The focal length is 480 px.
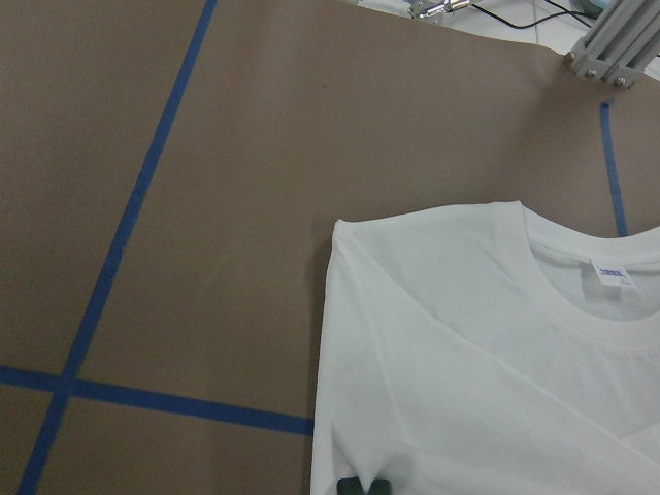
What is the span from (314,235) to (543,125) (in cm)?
25.9

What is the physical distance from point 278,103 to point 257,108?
2.0 cm

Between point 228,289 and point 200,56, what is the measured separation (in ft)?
0.733

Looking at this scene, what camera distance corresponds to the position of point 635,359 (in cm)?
36.1

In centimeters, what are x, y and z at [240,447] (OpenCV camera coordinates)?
(-5.4, 11.9, 29.0)

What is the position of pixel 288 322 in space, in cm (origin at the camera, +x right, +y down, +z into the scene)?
(-2.9, 4.9, 32.9)

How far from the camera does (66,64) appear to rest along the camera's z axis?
1.299 ft

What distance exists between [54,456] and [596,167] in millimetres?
481

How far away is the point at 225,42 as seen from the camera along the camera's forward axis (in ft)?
1.431

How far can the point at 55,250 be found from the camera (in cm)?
32.5

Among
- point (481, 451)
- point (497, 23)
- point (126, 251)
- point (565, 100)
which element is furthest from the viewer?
point (497, 23)

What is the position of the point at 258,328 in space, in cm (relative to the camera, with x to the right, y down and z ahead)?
(-4.9, 5.3, 32.4)

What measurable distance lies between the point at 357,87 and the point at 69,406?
0.340 metres

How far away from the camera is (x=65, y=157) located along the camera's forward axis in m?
0.358

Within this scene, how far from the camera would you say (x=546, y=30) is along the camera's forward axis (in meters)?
0.695

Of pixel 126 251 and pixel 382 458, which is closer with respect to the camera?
pixel 382 458

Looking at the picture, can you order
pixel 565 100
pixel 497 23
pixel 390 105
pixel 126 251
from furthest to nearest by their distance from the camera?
pixel 497 23, pixel 565 100, pixel 390 105, pixel 126 251

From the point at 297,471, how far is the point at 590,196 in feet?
1.114

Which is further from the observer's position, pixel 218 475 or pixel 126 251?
pixel 126 251

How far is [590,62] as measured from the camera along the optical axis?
473 millimetres

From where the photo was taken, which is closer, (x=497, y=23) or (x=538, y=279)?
(x=538, y=279)

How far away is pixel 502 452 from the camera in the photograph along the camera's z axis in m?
0.312

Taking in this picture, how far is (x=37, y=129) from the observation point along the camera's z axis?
364 millimetres
